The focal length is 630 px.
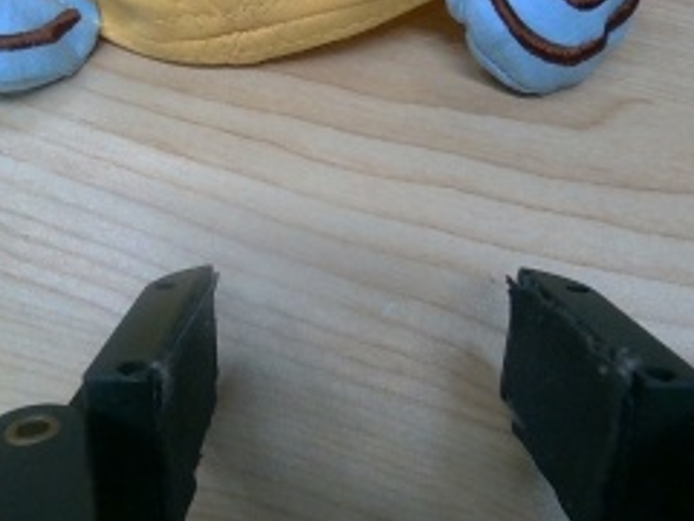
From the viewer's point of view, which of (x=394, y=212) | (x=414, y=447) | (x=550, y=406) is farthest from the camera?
(x=394, y=212)

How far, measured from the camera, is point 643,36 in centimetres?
16.1

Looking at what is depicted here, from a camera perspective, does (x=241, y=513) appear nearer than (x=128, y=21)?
Yes

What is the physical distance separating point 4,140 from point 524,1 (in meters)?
0.12

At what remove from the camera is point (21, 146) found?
0.435 feet

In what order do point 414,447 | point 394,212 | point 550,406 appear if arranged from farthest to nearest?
1. point 394,212
2. point 414,447
3. point 550,406

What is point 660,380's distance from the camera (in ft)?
0.23

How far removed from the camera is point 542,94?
0.15m

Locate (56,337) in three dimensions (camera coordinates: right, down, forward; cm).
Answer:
(-5.4, 1.4, 11.1)

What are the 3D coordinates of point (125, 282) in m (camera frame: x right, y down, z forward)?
(-0.043, 0.004, 0.118)

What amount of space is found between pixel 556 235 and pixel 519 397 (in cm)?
4.5

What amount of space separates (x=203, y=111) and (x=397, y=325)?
0.07 m

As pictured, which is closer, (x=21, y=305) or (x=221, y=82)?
(x=21, y=305)

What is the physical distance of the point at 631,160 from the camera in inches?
5.55

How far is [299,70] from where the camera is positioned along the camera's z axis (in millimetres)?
148

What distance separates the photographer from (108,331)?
0.369ft

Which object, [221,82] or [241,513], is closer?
[241,513]

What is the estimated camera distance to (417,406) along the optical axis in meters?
0.11

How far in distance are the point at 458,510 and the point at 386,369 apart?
2.7 centimetres

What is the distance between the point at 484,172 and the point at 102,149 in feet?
0.27

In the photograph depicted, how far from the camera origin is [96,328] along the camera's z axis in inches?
4.44

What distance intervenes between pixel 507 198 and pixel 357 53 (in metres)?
0.05

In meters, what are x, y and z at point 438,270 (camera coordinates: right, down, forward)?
(0.017, 0.002, 0.124)
